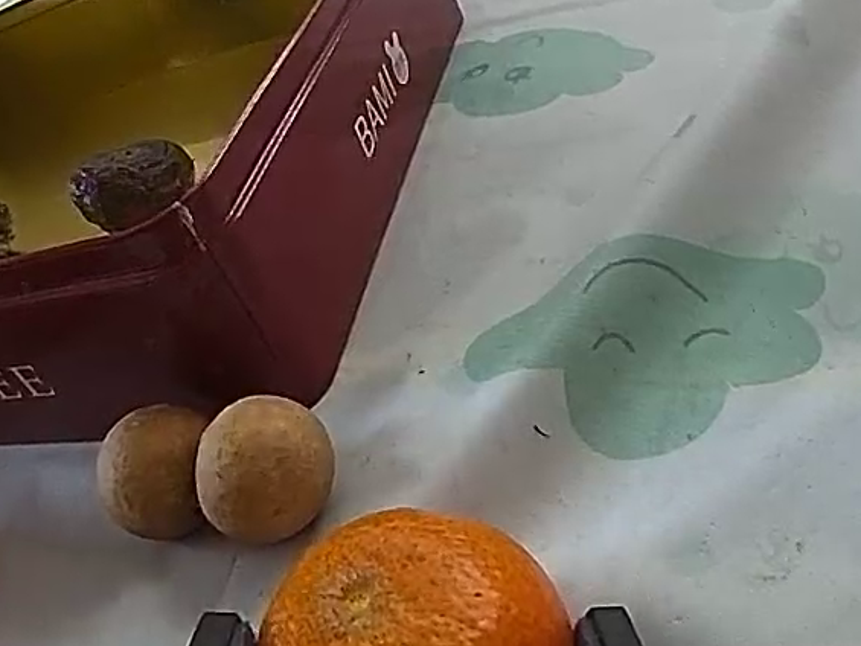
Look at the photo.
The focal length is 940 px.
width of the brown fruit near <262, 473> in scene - 2 cm.
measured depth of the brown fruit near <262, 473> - 15 cm.
